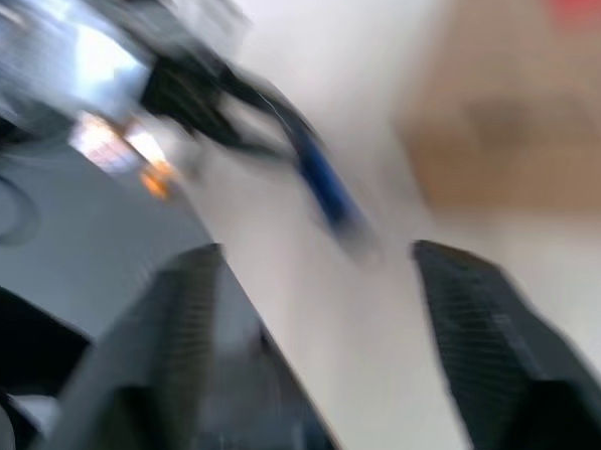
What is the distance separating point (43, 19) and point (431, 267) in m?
0.174

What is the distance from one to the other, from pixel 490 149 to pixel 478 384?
0.114 metres

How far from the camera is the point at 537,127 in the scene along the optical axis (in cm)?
14.2

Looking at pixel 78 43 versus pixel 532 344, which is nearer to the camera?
pixel 532 344

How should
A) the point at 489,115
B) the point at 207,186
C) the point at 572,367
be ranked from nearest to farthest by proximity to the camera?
1. the point at 572,367
2. the point at 489,115
3. the point at 207,186

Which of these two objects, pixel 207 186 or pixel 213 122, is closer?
pixel 213 122

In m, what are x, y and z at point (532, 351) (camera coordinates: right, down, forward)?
(0.036, 0.020, 0.061)

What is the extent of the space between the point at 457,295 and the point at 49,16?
18.0cm

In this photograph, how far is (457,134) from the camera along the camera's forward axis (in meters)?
0.158

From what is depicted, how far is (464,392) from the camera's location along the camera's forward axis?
0.076 metres

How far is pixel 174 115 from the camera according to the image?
19.8 centimetres

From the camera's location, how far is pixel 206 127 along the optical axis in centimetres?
20.4

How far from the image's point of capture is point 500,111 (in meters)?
0.142

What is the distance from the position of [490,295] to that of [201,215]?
24.1 centimetres

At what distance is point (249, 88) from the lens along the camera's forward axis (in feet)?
0.676

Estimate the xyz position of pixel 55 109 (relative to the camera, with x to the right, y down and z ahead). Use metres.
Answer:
(-0.112, -0.053, 0.180)

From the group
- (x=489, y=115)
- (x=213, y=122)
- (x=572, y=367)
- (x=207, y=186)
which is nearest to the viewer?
(x=572, y=367)

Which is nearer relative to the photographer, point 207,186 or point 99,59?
point 99,59

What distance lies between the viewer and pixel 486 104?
0.145 metres

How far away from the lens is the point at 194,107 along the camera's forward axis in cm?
19.6

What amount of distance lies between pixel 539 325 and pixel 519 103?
0.102 metres

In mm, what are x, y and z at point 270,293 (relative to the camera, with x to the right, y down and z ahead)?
(-17, 39, 226)

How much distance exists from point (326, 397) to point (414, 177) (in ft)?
0.387
